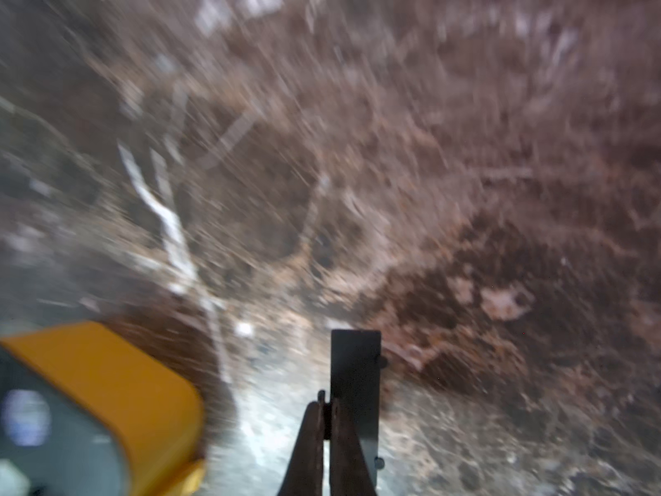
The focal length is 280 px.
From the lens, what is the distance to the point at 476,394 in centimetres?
10.7

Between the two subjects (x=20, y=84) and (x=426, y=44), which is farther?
(x=20, y=84)

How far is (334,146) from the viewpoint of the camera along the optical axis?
4.76 inches

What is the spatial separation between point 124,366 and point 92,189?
95mm

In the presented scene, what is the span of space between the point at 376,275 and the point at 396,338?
0.025 meters

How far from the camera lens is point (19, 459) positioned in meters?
0.119

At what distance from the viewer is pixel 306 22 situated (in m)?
0.124

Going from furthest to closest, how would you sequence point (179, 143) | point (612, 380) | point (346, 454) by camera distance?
point (179, 143), point (612, 380), point (346, 454)

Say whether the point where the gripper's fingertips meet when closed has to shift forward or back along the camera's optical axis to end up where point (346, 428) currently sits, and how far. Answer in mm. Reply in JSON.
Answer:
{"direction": "back", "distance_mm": 17}

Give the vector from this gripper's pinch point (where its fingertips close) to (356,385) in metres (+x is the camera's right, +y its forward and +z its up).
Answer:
(0.011, 0.009, 0.005)

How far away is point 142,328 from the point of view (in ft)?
0.483

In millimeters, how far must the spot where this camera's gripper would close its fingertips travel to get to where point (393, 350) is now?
37

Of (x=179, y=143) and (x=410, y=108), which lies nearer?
(x=410, y=108)

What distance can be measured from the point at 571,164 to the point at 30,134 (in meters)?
0.281

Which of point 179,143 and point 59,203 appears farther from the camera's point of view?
point 59,203

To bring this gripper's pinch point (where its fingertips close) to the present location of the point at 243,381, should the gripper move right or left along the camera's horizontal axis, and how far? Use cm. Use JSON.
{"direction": "left", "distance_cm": 4.0}

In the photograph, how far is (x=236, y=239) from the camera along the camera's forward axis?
0.435 feet

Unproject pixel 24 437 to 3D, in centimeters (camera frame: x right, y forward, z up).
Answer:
(-13.8, 11.9, -7.9)

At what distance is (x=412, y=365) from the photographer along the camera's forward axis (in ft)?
0.370

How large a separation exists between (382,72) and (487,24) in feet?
0.130

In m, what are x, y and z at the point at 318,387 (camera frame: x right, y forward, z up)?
(-0.006, 0.122, -0.058)

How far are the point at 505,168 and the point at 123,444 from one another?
17.2 cm

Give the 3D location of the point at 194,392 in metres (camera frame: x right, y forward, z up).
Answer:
(-0.069, 0.138, -0.069)

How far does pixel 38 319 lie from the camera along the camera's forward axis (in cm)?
16.7

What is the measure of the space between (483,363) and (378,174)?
0.080m

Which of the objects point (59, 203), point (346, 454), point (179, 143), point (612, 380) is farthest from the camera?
point (59, 203)

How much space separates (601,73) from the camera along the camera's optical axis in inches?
3.87
